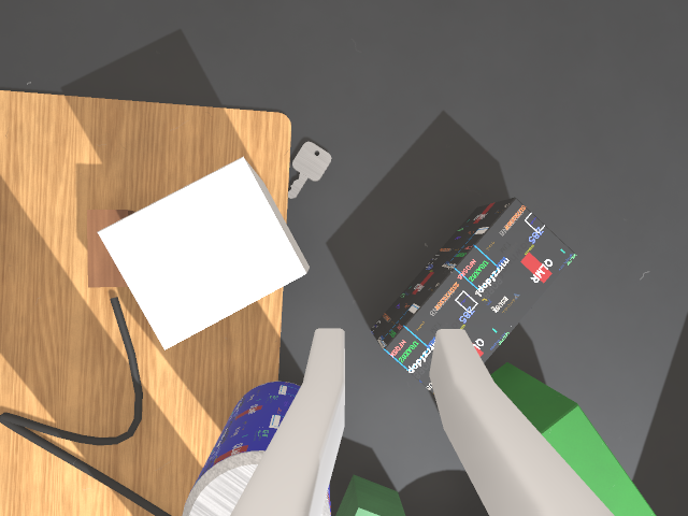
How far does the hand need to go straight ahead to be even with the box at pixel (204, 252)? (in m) 0.092 m
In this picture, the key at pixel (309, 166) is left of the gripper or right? left
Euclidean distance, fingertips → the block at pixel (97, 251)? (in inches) 8.9 in
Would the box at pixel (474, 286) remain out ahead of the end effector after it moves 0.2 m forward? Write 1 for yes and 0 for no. 0
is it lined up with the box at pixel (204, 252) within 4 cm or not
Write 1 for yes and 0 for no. 0
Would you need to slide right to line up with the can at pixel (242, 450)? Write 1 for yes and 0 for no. 0
